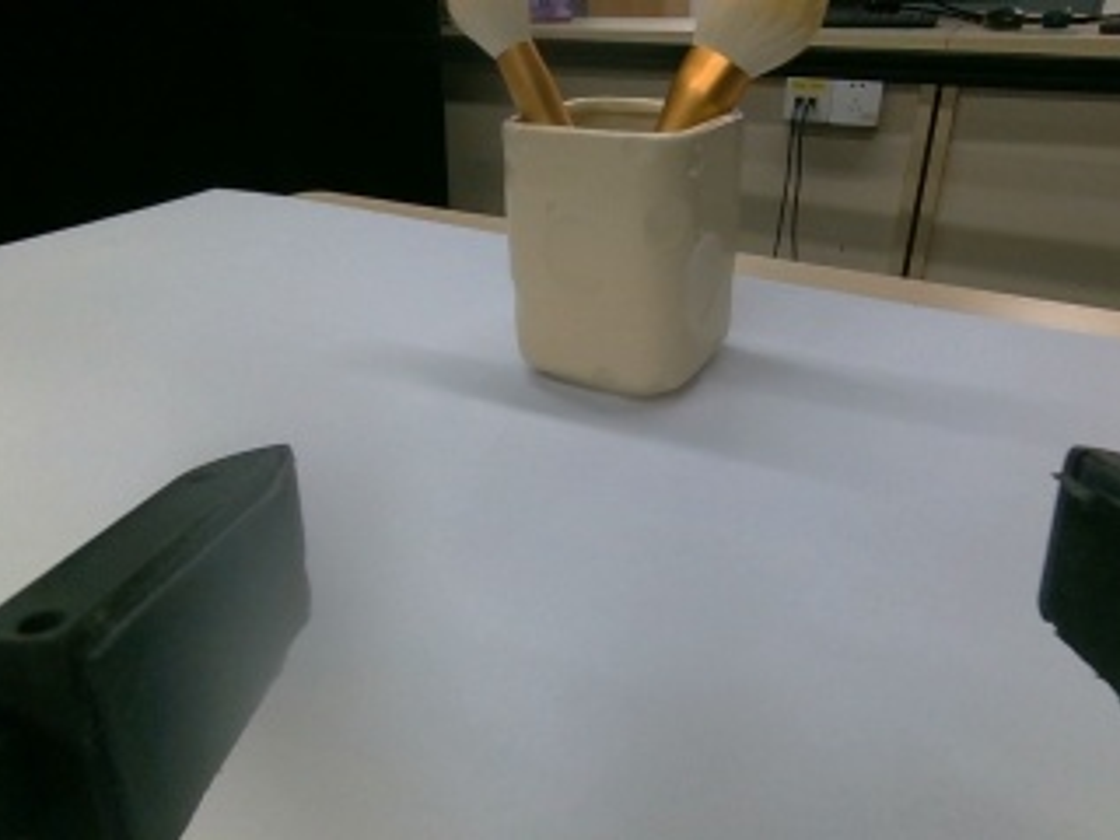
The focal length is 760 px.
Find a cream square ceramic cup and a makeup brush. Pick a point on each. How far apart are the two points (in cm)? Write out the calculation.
Cream square ceramic cup: pixel (624, 194), depth ≈ 27.6 cm
Makeup brush: pixel (747, 50), depth ≈ 29.2 cm
Offset in the image plane ≈ 7.7 cm
Depth offset = 29.2 - 27.6 = 1.6 cm
Straight-line distance = √(offset in the image plane² + depth offset²) = √(7.7² + 1.6²) = 7.9 cm
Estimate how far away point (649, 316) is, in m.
0.30
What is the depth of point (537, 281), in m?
0.31
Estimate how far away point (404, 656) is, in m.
0.20
